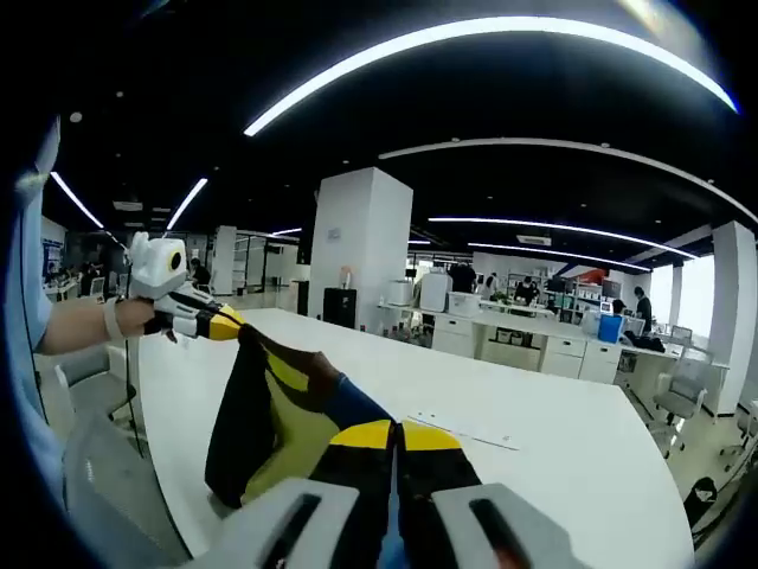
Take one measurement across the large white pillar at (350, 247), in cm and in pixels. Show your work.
True span ~ 136.1 cm
Edges: (313, 243), (406, 253)
Span in the image = sqrt((406 - 313)**2 + (253 - 243)**2) = 94 px
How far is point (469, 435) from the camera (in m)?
0.503
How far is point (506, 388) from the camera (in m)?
0.772
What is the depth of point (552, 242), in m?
5.190
